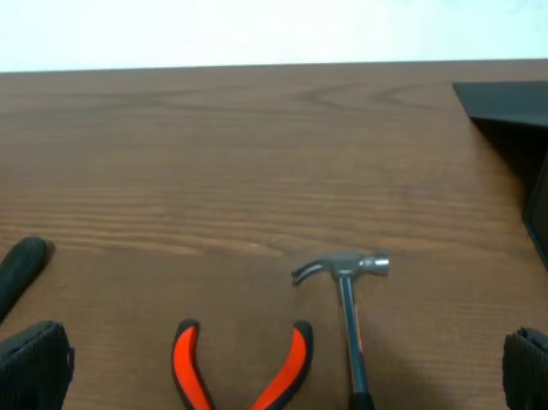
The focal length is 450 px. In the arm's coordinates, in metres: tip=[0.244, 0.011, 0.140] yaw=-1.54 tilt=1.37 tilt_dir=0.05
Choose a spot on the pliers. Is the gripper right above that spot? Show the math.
Pliers: at (282, 387)
Going straight down, the gripper lands: below the picture
Error right in the picture ≈ -0.011 m
Error up in the picture ≈ 0.068 m
Picture right, in the arm's axes = (cos(yaw), sin(yaw)) = (cos(-1.54), sin(-1.54)) = (0.031, -1.000)
Picture up, in the arm's axes = (-sin(yaw), cos(yaw)) = (1.000, 0.031)
Move = error right × picture right + error up × picture up = -0.011 × (0.031, -1.000) + 0.068 × (1.000, 0.031) = (0.068, 0.013) m
New position = tip + move = (0.244, 0.011) + (0.068, 0.013) = (0.312, 0.024) m
Distance to move = √(0.068² + 0.013²) = 0.069 m
Lined up (within 0.02 m)? 0.069 ≥ 0.02, so no
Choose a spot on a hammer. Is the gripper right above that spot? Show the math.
Hammer: at (348, 322)
Going straight down, the gripper lands: below the picture
Error right in the picture ≈ 0.028 m
Error up in the picture ≈ 0.112 m
Picture right, in the arm's axes = (cos(yaw), sin(yaw)) = (cos(-1.54), sin(-1.54)) = (0.031, -1.000)
Picture up, in the arm's axes = (-sin(yaw), cos(yaw)) = (1.000, 0.031)
Move = error right × picture right + error up × picture up = 0.028 × (0.031, -1.000) + 0.112 × (1.000, 0.031) = (0.113, -0.025) m
New position = tip + move = (0.244, 0.011) + (0.113, -0.025) = (0.357, -0.014) m
Distance to move = √(0.113² + (-0.025)²) = 0.116 m
Lined up (within 0.02 m)? 0.116 ≥ 0.02, so no
